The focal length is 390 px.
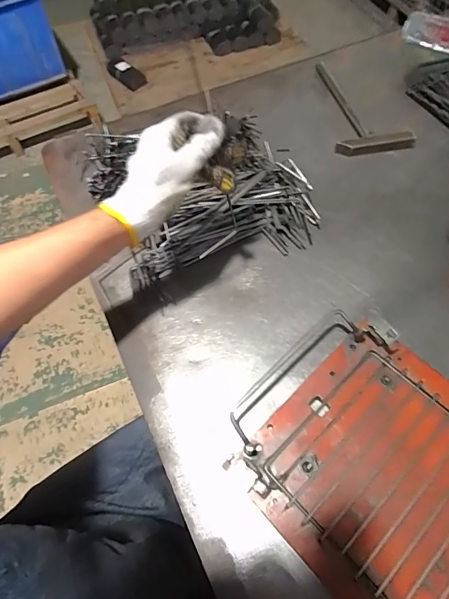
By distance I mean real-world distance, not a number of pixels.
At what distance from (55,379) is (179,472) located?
92.4 centimetres

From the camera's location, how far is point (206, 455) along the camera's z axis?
42.1cm

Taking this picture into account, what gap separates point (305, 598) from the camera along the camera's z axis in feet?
1.16

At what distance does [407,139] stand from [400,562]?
573 millimetres

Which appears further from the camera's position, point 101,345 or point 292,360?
point 101,345

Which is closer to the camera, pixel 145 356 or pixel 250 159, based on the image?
pixel 145 356

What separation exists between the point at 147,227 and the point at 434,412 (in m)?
0.36

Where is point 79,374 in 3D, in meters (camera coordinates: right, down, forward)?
(-0.453, 0.233, 1.210)

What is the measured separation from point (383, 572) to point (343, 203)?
45.5 cm

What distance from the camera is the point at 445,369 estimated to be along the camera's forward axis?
457 millimetres

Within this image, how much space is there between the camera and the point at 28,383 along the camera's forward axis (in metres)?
1.20

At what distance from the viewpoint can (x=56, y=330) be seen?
1.28 metres

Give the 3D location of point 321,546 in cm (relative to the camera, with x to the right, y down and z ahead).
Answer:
(9.1, 23.2, 36.2)

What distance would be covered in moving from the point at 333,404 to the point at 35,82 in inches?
75.72

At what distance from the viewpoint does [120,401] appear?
1165 mm

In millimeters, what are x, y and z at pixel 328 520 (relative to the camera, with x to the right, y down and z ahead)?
(100, 212, 372)

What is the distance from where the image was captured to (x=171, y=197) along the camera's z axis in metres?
0.36

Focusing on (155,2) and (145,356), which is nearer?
(145,356)

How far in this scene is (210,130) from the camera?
370 millimetres

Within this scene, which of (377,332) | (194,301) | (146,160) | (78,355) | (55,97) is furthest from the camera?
(55,97)

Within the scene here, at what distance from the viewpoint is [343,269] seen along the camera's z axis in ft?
1.71

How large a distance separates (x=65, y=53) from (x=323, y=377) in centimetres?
242.6

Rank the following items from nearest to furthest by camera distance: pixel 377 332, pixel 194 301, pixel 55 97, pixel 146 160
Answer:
1. pixel 146 160
2. pixel 377 332
3. pixel 194 301
4. pixel 55 97
